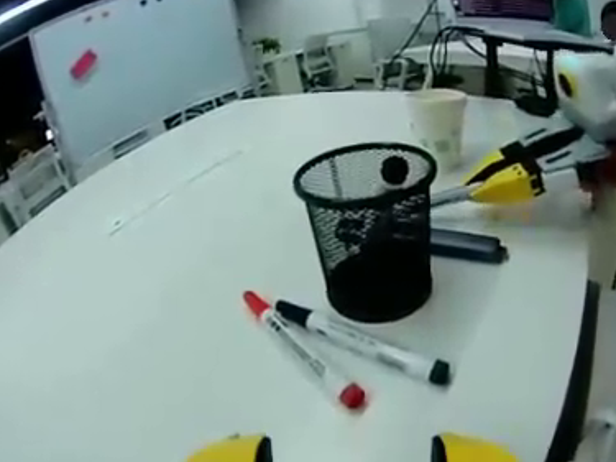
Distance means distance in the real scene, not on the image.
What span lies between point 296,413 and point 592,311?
32.7 cm

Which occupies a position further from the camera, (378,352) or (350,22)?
(350,22)

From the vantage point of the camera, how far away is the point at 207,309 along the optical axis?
0.933ft

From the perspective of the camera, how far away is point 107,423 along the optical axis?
20.1 centimetres

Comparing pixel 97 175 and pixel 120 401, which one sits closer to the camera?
pixel 120 401

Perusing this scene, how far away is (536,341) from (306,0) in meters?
5.817

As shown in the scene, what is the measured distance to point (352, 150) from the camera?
248 mm

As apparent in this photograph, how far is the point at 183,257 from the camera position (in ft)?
1.208

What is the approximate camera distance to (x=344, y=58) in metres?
4.550

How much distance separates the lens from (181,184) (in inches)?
22.68

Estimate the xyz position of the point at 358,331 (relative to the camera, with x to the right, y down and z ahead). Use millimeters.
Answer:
(34, 69, 228)

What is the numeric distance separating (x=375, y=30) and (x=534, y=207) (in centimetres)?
272.2

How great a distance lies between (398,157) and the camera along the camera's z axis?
23.2 cm

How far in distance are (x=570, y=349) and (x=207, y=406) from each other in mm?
244

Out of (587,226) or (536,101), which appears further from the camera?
(536,101)

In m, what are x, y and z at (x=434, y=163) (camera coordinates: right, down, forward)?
(0.077, -0.043, 0.201)

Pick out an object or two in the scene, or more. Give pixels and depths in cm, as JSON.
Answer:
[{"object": "red-capped marker", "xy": [304, 351], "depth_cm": 20.9}, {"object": "holder", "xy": [368, 227], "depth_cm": 18.9}, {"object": "black-capped marker", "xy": [362, 342], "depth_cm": 20.6}]

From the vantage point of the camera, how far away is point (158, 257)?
0.383 meters
